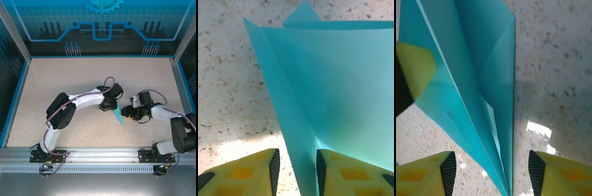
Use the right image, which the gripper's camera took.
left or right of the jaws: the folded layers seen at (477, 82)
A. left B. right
A.
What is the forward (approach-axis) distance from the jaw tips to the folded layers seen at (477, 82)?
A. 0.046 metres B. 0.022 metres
A.
